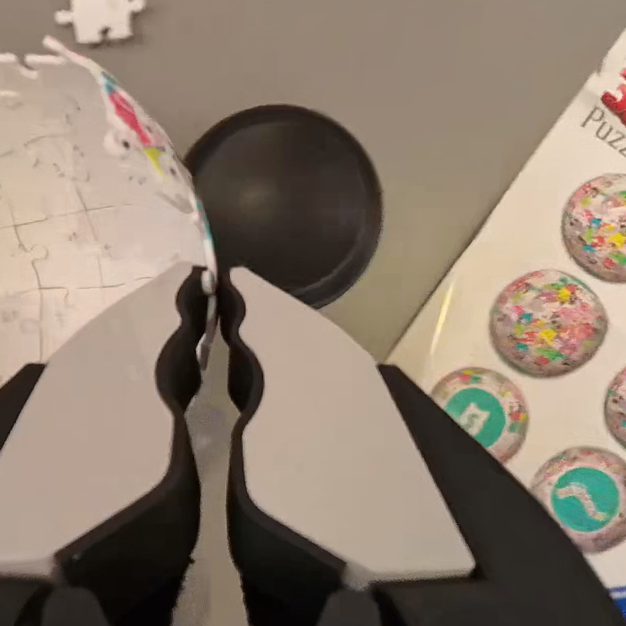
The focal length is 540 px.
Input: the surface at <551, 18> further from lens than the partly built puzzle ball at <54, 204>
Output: Yes
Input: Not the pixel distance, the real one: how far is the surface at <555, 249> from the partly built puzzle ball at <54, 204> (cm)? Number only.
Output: 20.4
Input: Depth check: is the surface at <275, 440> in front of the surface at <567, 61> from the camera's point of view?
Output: Yes
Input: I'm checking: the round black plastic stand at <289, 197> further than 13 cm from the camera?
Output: Yes
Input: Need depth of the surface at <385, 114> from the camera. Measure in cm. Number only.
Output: 24.2
